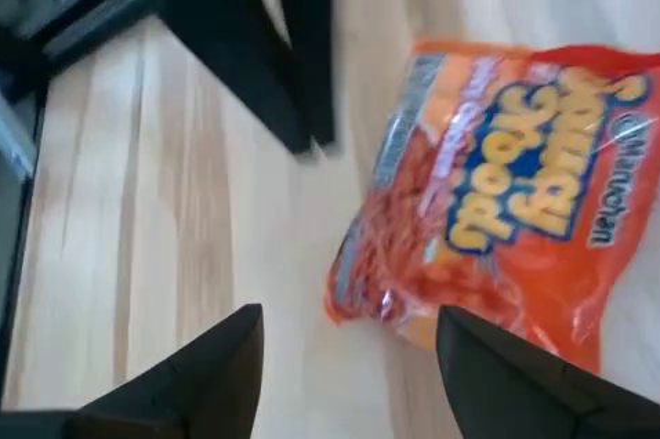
The off-center distance of the Lime Chili Shrimp packet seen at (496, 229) from the gripper centerline is 5.9 cm right.
Measured along the approach axis, the fingertips are short of the Lime Chili Shrimp packet by 6.3 cm.
The up/down offset of the Lime Chili Shrimp packet from the tool axis, in the gripper's frame, is 0.4 cm up.
